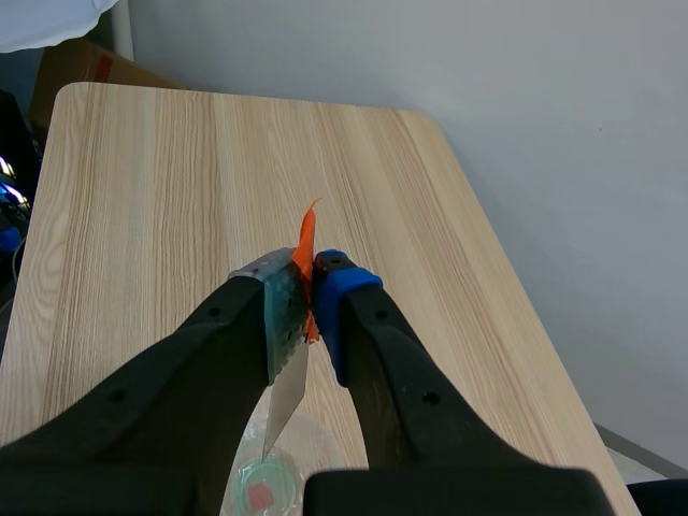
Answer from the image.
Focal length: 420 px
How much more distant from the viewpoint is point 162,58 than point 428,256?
That's about 36.7 centimetres.
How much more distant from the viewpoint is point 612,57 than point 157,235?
That's about 13.6 centimetres.
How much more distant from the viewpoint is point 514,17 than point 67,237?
That's about 18.3 centimetres.
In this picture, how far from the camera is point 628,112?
Approximately 65.8 centimetres.
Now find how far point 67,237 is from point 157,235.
I'd say 9.0 centimetres.
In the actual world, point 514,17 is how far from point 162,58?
Roughly 75.1 centimetres.
